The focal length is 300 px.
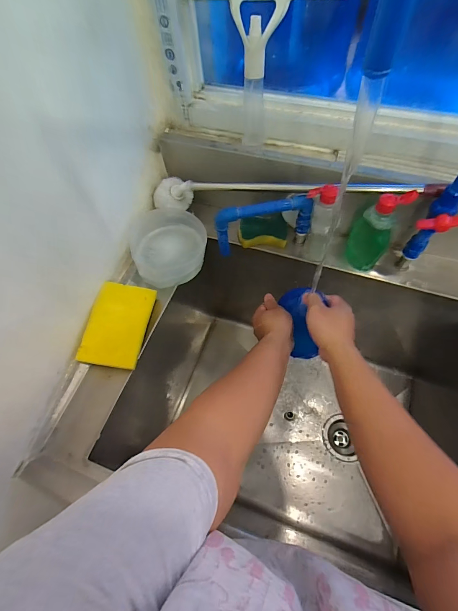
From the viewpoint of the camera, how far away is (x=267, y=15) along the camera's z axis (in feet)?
1.451

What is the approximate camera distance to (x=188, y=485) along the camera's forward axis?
0.707ft

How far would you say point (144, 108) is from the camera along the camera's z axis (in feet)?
1.839

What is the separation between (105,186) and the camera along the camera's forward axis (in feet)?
1.644

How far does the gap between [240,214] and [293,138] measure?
20.8cm

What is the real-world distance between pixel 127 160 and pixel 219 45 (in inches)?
13.98

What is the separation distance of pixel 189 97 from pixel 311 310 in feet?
1.608

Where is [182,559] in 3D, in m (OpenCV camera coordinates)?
(-0.028, 0.153, 0.181)

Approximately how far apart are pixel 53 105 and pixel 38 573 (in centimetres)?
46.9

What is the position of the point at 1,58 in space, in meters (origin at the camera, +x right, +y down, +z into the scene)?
(-0.239, -0.259, 0.315)

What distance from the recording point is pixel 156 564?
167 mm

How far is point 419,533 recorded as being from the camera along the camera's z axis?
253mm

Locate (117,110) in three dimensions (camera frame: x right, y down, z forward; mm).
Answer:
(-181, -316, 488)

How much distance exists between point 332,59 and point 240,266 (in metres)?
0.577

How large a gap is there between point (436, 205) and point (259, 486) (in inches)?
28.62

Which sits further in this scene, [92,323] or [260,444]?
[260,444]

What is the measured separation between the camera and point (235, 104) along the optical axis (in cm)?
62.4

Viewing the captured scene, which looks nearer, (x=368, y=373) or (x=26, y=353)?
(x=368, y=373)

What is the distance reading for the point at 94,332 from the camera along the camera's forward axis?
0.502 meters

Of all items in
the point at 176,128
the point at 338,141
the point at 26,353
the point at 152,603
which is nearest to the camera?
the point at 152,603

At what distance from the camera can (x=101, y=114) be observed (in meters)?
0.458

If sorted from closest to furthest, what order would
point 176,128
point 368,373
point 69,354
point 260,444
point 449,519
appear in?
point 449,519 → point 368,373 → point 69,354 → point 176,128 → point 260,444
